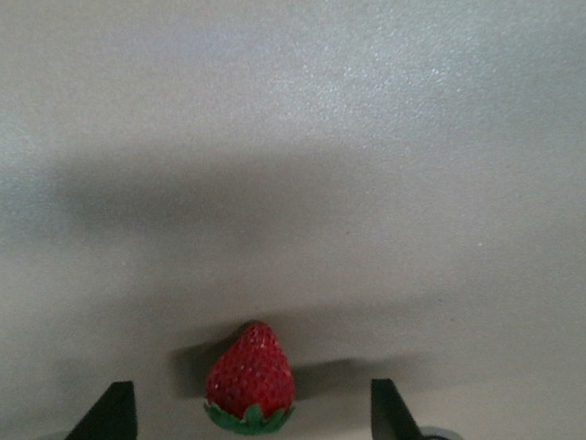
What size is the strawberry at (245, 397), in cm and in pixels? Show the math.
True size ~ 3.1 cm
Endpoints: (221, 426), (283, 353)
Size in pixels = sqrt((283 - 221)**2 + (426 - 353)**2) = 96 px
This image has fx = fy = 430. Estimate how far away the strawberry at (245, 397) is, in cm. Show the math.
Depth = focal length * true size / size in pixels = 430 * 3.1 / 96 = 13.9 cm
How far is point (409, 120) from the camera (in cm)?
14.2
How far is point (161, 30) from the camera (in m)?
0.134
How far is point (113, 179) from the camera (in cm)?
14.5
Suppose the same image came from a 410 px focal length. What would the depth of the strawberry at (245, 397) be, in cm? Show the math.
Depth = focal length * true size / size in pixels = 410 * 3.1 / 96 = 13.2 cm
